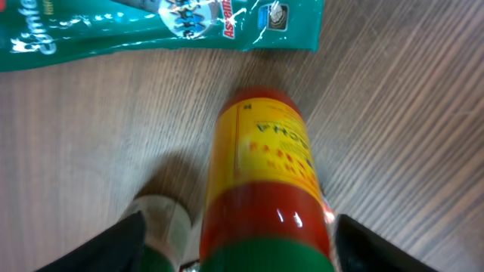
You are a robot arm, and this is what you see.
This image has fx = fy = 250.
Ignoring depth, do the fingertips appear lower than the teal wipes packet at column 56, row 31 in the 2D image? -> Yes.
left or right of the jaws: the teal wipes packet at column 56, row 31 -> Left.
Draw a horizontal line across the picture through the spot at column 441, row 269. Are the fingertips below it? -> No.
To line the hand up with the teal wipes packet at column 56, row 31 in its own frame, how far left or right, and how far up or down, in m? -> Go 0.125 meters left and 0.067 meters up.
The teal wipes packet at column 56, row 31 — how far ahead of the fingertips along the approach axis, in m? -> 0.106 meters ahead.
